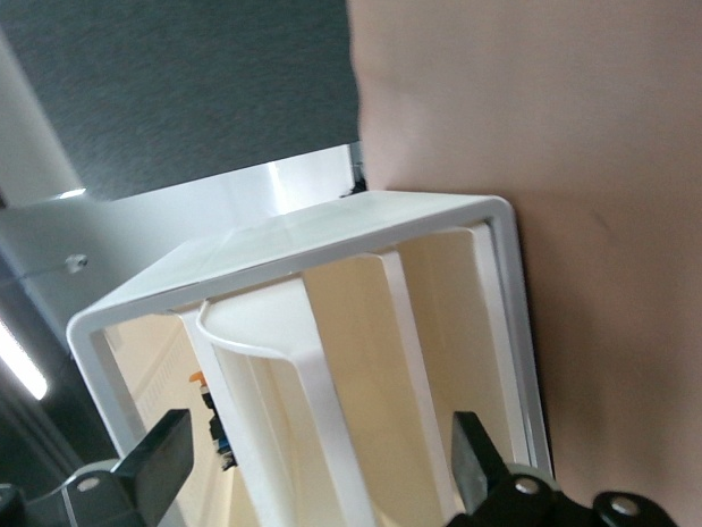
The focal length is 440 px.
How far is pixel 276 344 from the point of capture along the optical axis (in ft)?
0.864

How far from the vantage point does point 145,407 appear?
308mm

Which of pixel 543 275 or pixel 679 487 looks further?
pixel 543 275

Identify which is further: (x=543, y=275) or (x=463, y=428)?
(x=543, y=275)

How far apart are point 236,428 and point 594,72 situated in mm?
288

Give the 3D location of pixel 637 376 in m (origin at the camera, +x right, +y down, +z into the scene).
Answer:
(0.147, 0.058, 0.223)

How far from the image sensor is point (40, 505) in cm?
10.2

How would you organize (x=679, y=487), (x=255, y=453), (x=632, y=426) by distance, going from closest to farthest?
1. (x=679, y=487)
2. (x=632, y=426)
3. (x=255, y=453)

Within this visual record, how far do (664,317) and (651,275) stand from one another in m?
0.020

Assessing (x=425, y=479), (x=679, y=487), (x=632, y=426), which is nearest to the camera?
(x=679, y=487)

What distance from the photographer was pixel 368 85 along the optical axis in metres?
0.584

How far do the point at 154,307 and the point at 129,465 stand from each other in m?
0.170

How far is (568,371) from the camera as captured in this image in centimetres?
28.5

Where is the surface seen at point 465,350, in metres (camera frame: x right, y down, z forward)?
(0.096, 0.073, 0.369)

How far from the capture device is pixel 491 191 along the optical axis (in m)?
0.327

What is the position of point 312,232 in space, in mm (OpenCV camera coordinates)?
(-31, -25, 354)

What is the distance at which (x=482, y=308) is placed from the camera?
0.340m

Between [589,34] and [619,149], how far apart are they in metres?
0.054

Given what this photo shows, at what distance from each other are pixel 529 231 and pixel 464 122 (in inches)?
4.19

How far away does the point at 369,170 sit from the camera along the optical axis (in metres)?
0.714

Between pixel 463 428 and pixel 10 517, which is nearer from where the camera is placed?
pixel 10 517

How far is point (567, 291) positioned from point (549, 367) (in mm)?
73

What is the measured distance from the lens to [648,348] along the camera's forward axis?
0.211m
